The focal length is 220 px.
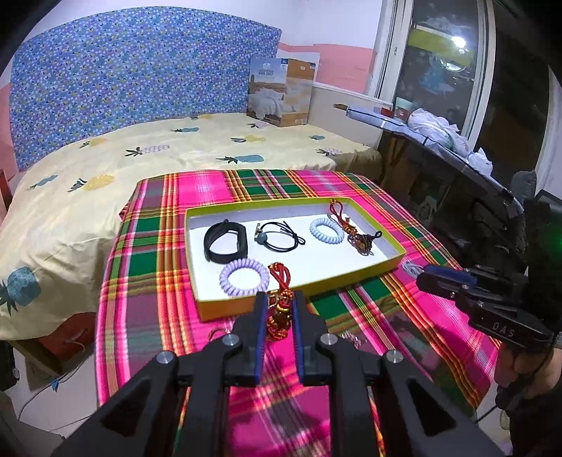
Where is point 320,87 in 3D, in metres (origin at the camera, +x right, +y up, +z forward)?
(0.312, 1.142, 1.282)

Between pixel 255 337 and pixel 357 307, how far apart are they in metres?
0.185

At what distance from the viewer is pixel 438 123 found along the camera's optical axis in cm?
55.5

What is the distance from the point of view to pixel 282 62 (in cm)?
103.6

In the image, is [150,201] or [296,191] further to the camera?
[296,191]

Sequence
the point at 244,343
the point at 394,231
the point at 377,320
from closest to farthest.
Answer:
the point at 244,343
the point at 377,320
the point at 394,231

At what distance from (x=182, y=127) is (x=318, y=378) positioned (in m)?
1.338

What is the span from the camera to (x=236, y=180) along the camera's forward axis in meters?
0.416

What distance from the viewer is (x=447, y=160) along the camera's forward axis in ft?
1.564

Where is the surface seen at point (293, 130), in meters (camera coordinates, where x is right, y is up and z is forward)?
(0.106, 0.749, 1.322)

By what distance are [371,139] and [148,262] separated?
4.750 feet

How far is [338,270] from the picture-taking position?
0.268 metres

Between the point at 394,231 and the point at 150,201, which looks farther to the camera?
the point at 394,231

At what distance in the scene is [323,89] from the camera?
1276 mm

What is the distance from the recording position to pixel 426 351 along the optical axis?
0.607ft

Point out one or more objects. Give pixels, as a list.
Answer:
- black cord bracelet (281, 236)
- white coil tie (327, 230)
- black band (224, 240)
- yellow-rimmed tray (298, 284)
- red knotted cord charm (279, 306)
- lilac coil tie (244, 277)

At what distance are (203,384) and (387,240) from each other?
31.8 centimetres

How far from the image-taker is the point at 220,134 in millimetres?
976
